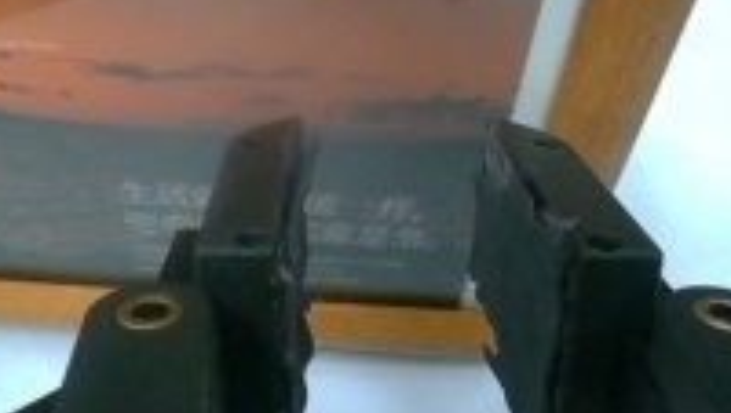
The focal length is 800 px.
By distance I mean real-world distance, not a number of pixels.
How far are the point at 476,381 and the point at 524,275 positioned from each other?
102mm

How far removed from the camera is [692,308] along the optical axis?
72mm

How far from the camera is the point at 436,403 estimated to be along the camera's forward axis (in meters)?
0.18

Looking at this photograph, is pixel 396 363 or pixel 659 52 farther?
pixel 396 363

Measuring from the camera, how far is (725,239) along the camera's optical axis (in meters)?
0.20

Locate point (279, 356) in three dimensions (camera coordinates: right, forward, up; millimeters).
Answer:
(-8, 76, -14)

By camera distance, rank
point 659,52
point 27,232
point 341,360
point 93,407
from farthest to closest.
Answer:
point 341,360
point 27,232
point 659,52
point 93,407

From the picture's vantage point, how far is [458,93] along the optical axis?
0.379ft

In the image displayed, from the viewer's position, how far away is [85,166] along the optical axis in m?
0.14

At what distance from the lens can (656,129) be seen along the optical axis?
0.22 m

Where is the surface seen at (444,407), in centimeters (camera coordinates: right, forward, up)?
(1.7, 18.0, -4.4)

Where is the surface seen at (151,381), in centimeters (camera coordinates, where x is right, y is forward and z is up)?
(-1.7, 6.1, -1.3)

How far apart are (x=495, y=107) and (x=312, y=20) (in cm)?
3.1

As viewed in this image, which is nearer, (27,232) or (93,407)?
(93,407)

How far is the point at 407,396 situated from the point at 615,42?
0.11m

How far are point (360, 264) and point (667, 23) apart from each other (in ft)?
0.28

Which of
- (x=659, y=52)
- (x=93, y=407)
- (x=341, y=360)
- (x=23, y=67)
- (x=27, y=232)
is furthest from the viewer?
(x=341, y=360)

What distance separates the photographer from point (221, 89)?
125mm

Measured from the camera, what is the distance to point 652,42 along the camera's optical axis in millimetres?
99

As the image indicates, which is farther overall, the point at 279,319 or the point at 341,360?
the point at 341,360

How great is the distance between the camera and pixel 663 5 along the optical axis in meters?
0.09

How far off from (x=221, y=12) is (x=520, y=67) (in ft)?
0.14

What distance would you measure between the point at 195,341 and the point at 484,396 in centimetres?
12.6
